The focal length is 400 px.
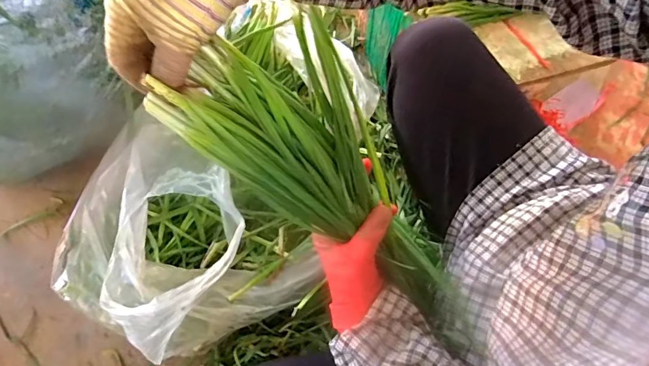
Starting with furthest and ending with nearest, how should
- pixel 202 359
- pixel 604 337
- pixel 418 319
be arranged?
pixel 202 359, pixel 418 319, pixel 604 337

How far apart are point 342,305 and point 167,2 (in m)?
0.301

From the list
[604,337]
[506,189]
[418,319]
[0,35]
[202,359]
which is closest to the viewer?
[604,337]

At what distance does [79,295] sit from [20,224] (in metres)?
0.427

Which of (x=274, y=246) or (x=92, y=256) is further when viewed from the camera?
(x=274, y=246)

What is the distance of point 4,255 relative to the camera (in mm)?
811

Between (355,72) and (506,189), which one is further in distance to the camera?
(355,72)

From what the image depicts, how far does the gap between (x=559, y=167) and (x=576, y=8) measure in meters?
0.249

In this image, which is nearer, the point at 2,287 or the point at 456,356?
the point at 456,356

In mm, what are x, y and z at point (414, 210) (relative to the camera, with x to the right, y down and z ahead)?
(154, 46, 694)

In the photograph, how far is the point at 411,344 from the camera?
1.215 ft

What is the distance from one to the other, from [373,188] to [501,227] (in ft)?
0.514

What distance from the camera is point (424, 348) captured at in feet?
1.207

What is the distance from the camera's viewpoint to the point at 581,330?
0.790ft

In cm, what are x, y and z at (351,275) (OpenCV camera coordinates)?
(2.6, 8.9, 39.3)

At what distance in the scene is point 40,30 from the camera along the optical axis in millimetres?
564

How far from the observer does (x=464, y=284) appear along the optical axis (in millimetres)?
436

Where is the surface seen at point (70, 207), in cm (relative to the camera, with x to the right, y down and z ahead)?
(-53.6, 5.0, 85.5)

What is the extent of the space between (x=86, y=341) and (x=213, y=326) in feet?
1.249

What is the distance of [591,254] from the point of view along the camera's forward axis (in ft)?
0.860

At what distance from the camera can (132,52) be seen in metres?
0.282

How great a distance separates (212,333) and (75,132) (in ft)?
1.572

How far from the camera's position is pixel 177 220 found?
2.096ft
